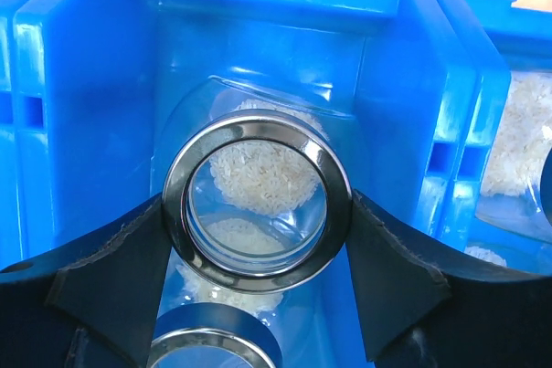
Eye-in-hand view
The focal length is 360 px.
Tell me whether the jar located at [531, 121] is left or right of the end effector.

right

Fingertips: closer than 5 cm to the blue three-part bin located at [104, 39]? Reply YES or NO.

NO.

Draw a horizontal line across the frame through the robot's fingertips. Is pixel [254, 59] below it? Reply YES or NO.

NO.

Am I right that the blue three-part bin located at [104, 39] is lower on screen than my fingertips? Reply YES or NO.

NO.

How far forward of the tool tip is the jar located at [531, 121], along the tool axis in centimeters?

7.1

